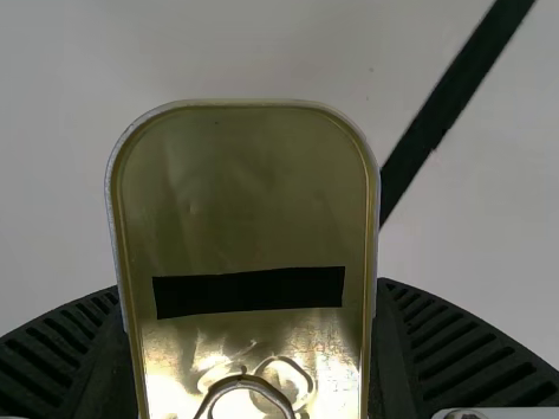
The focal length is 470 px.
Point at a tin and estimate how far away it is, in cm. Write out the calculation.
Location: (245, 214)
Endpoints: (121, 307), (375, 307)
Size in pixels = 375 - 121 = 254 px
True size ~ 5.5 cm
Distance = focal length * true size / size in pixels = 470 * 5.5 / 254 = 10.2 cm
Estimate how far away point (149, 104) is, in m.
0.23
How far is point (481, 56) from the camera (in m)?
0.24
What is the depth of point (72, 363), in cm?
8.8
